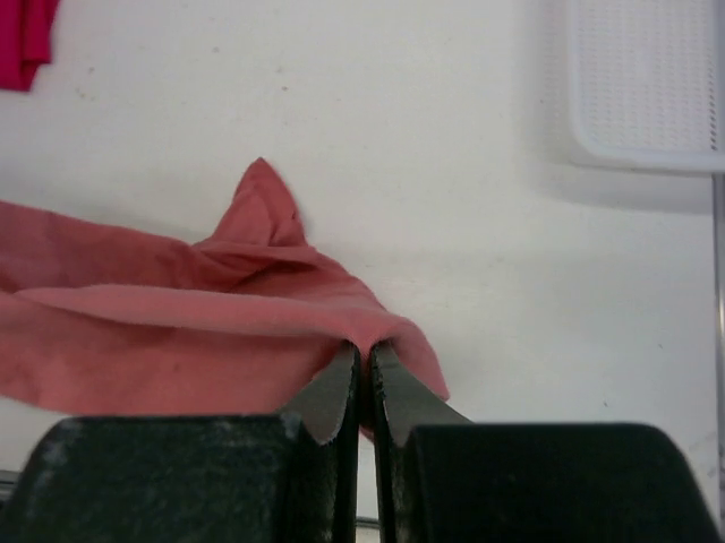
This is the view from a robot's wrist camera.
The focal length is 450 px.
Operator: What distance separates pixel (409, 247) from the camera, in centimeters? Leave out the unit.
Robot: 52.2
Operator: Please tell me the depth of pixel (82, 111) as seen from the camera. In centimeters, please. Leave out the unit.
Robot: 56.3
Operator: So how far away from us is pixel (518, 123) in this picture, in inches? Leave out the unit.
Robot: 21.5
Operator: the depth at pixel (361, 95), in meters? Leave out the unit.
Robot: 0.557
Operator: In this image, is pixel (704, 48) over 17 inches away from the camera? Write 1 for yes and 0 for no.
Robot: 1
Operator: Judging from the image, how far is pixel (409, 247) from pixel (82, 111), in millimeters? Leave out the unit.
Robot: 453
